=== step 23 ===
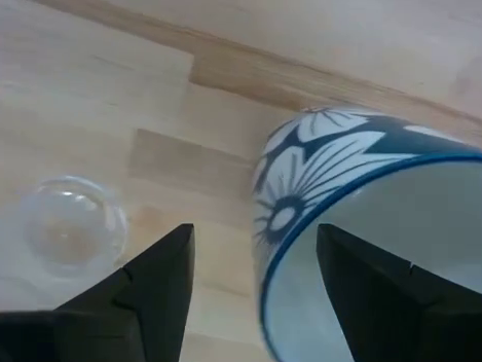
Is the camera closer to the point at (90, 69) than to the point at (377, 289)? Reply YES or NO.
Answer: NO
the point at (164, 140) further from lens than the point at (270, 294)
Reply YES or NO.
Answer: YES
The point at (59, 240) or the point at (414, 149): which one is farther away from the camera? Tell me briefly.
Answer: Looks like the point at (59, 240).
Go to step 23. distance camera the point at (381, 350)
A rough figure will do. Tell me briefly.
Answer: Depth: 74 mm.
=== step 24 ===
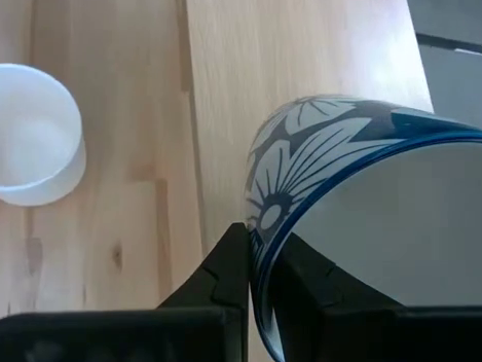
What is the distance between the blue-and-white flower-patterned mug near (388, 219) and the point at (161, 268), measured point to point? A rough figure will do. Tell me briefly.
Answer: Around 234 mm.
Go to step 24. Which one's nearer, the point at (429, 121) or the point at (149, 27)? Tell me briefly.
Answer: The point at (429, 121) sits closer.
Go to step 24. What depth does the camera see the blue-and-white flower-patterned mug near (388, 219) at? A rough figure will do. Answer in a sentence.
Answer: The camera is 125 mm from the blue-and-white flower-patterned mug near (388, 219).
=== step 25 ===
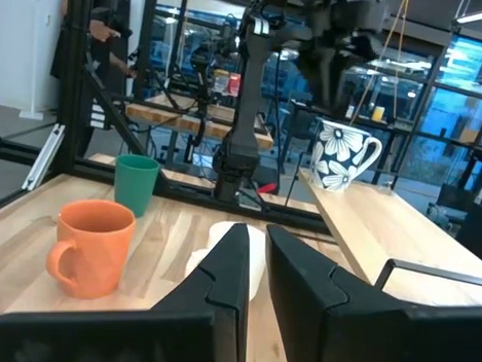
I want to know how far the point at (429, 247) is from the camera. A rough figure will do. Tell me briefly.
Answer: Around 432 mm.
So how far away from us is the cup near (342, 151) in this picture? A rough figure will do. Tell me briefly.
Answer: Somewhere near 536 mm.
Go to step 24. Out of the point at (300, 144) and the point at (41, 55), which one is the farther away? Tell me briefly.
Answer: The point at (41, 55), by depth.
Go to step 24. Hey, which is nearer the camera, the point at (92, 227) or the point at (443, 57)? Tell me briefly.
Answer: The point at (92, 227) is closer.
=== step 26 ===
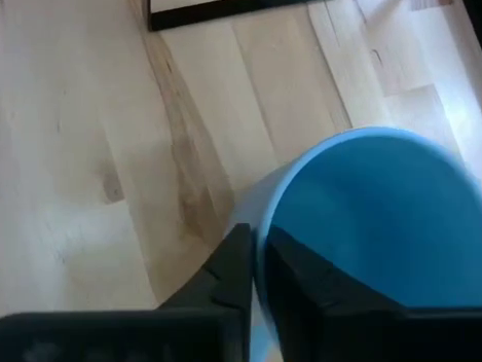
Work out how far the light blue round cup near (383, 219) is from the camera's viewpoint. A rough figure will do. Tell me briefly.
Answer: Roughly 152 mm.
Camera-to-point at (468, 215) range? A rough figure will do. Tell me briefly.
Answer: It's roughly 123 mm from the lens.
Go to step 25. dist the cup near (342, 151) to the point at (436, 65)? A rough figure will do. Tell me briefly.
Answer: It's about 5137 mm.
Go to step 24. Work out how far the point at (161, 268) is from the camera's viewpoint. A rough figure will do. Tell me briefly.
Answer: Close to 308 mm.
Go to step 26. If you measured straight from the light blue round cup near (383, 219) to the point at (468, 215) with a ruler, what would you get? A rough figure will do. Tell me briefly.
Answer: It's about 35 mm.
